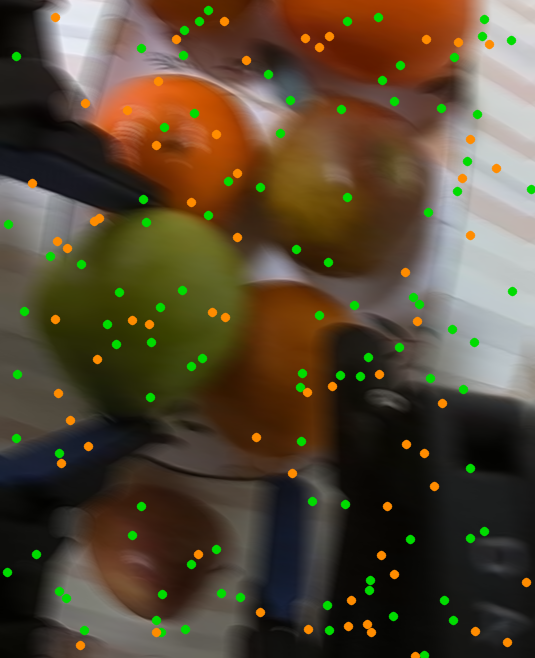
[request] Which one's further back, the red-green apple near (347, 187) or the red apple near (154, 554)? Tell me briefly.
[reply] The red apple is farther.
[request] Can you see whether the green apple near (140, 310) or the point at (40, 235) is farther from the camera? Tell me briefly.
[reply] It would be the point at (40, 235).
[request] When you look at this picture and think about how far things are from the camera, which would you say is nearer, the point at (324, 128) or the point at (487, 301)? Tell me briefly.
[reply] The point at (324, 128), by the look of it.
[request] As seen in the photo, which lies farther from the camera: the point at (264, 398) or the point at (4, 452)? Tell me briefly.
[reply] The point at (4, 452) is further away.
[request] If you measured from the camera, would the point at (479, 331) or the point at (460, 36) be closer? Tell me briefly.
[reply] It looks like the point at (460, 36) is nearer.
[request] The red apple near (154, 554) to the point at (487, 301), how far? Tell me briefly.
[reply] About 19.8 centimetres.
